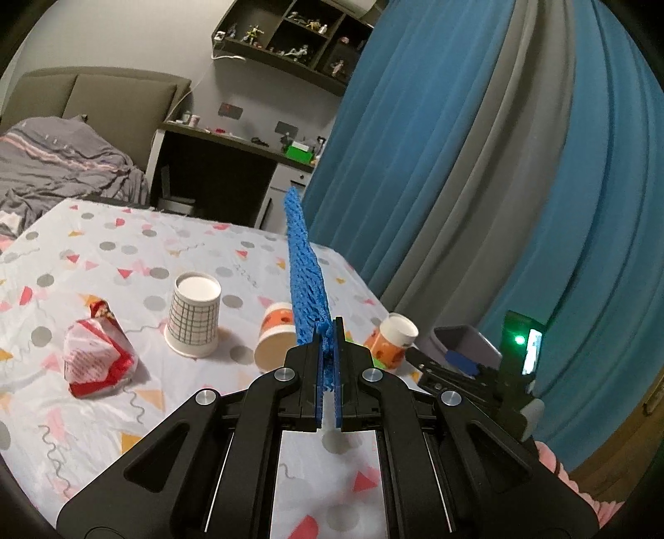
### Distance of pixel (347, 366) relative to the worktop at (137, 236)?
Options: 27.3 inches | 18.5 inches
18.5 inches

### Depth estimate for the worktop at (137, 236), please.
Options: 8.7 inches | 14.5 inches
14.5 inches

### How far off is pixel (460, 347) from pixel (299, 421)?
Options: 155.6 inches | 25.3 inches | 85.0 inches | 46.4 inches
25.3 inches

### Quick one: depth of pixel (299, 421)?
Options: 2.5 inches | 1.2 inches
2.5 inches

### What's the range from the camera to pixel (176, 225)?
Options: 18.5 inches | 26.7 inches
18.5 inches

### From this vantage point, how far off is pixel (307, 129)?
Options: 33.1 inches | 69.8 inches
69.8 inches

